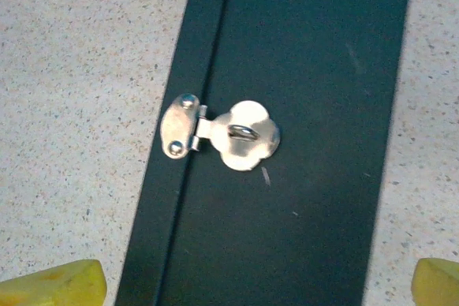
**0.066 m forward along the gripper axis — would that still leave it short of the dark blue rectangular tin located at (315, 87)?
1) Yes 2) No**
2

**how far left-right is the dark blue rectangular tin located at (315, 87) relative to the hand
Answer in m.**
0.018 m right

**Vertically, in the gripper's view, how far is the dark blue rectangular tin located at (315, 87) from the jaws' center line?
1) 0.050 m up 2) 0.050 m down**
1

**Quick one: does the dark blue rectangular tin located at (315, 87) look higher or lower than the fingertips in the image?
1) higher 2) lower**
1

